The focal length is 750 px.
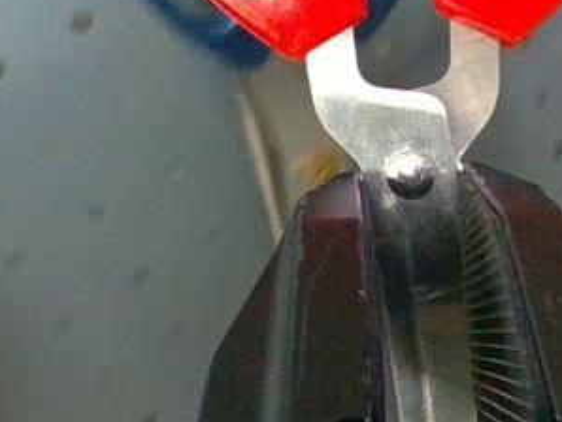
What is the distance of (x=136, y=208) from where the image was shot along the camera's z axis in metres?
0.223

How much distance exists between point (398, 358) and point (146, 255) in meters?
0.146

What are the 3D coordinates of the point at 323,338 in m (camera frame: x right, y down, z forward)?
(0.004, 0.011, 0.068)

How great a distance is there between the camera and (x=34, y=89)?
20.0cm

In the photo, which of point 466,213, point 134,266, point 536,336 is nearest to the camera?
point 536,336

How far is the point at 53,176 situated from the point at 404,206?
14.1 centimetres

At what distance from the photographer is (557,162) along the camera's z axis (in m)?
0.280

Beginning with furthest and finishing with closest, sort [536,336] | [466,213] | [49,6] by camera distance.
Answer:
[49,6], [466,213], [536,336]

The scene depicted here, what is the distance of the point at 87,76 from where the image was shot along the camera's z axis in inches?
7.95

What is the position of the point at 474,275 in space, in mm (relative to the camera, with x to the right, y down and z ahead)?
(22, 8, 86)

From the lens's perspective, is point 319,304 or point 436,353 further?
point 436,353

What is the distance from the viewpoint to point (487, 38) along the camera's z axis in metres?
0.097

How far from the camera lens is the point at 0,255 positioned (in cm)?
21.7

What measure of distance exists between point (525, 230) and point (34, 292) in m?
0.178

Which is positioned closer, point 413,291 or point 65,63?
point 413,291

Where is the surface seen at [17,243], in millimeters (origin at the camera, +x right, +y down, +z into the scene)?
(-74, 9, 217)

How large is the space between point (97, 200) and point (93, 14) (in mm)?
54

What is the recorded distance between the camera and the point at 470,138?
0.319ft

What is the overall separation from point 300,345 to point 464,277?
31 mm

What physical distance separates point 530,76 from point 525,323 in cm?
20.6

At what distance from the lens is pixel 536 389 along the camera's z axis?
0.063 m

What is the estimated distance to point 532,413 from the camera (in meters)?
0.063
